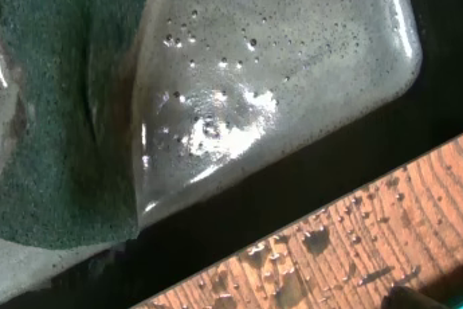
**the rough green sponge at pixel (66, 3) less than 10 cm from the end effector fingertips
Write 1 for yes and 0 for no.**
1

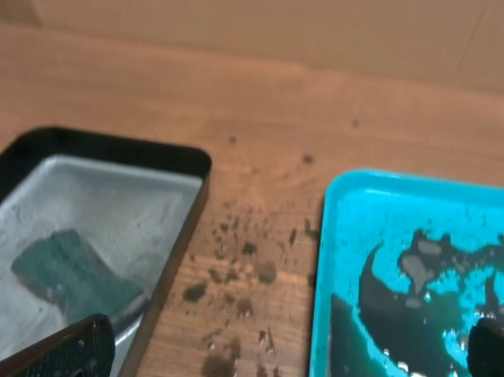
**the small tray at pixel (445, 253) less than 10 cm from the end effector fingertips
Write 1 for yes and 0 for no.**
0

